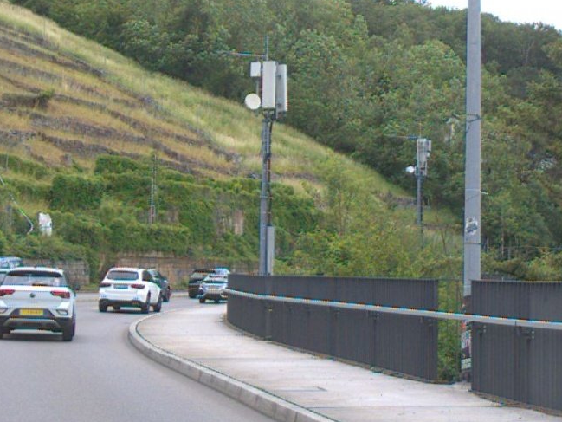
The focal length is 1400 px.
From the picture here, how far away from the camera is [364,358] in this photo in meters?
21.6

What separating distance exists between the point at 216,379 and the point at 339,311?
445 centimetres

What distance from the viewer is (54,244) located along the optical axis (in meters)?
79.4

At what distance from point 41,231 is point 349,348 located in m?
59.0

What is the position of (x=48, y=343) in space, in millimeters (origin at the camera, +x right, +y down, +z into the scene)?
(-4916, 2654, 29319)

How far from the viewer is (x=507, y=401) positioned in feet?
50.5

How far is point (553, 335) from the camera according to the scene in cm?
1474

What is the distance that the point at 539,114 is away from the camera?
30.0 meters

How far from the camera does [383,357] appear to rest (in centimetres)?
2056

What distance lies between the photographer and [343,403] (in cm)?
1500

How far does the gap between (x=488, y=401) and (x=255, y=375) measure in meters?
4.07

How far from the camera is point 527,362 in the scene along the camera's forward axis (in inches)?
609

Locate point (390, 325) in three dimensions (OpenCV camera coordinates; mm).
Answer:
(1599, 1586, 20359)

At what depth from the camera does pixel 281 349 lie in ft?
80.5

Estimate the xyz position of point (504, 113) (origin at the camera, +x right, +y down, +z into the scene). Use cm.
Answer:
(468, -194, 2954)
